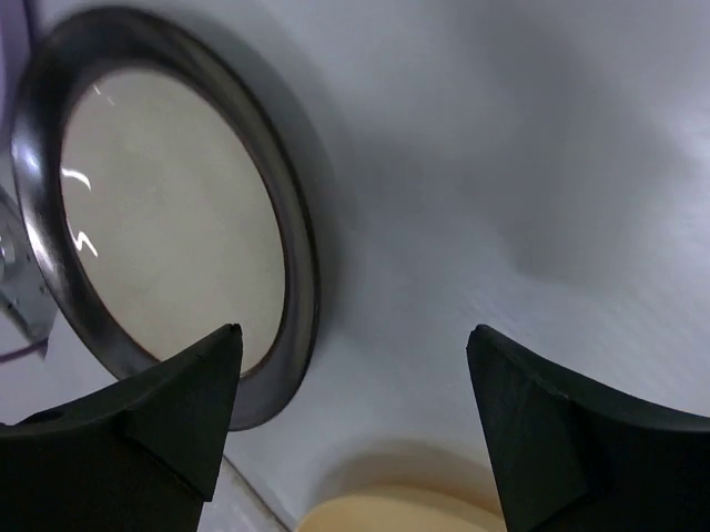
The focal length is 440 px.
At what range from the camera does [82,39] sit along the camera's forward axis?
0.20m

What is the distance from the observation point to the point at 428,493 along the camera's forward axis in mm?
219

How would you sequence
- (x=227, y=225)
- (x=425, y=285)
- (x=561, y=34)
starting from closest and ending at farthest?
(x=561, y=34)
(x=425, y=285)
(x=227, y=225)

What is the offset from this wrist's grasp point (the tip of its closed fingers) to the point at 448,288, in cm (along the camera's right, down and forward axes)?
(3.8, -1.4, 3.1)

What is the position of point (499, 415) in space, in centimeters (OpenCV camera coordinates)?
(3.7, 3.9, 11.9)

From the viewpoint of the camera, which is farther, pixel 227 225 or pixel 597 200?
pixel 227 225

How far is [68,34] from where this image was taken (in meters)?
0.21

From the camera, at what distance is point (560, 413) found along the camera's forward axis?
8.3cm

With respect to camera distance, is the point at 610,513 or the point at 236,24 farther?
the point at 236,24

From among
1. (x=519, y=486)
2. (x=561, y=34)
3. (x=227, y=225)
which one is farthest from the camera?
(x=227, y=225)

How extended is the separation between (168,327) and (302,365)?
0.419 ft

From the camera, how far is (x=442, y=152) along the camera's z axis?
163mm

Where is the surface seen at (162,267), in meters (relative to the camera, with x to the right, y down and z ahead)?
(-0.123, -0.002, 0.267)

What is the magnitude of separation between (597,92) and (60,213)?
30.3 centimetres

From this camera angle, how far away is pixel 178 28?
171mm

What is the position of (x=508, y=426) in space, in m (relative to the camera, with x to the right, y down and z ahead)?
(0.038, 0.040, 0.112)

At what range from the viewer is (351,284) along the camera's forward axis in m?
0.20

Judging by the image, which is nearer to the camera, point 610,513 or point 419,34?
point 610,513

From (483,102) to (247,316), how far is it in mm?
164

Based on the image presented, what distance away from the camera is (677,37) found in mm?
121

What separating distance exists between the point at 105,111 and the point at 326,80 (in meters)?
0.15

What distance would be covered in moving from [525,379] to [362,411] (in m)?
0.14

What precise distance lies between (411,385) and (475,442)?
3.9cm

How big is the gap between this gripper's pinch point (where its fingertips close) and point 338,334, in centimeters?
6.9

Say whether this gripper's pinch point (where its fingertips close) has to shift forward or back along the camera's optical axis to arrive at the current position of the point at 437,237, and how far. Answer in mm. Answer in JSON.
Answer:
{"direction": "forward", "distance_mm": 26}

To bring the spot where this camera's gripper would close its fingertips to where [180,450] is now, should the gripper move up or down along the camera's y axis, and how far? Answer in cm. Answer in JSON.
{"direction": "down", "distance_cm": 1.9}

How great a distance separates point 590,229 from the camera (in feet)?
0.48
